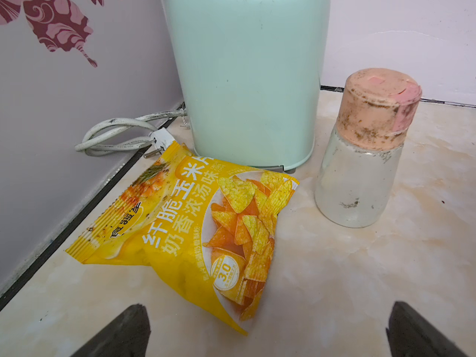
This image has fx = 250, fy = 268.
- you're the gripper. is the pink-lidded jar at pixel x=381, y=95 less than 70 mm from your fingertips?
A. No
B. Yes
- A
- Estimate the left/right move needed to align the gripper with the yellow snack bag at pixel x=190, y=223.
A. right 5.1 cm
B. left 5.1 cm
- B
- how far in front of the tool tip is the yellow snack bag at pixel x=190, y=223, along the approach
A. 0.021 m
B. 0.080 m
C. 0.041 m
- B
